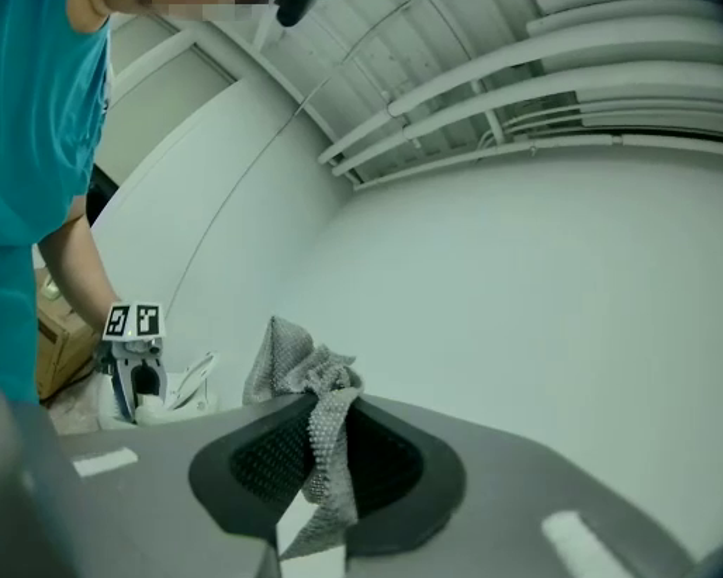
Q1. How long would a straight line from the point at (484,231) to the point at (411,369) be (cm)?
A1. Looks like 62.3 cm.

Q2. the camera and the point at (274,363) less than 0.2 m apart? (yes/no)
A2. Yes

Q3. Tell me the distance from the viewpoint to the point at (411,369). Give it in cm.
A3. Roughly 66.4 cm.

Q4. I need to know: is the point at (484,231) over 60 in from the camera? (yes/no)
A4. No

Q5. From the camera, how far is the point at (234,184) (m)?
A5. I'd estimate 1.422 m.

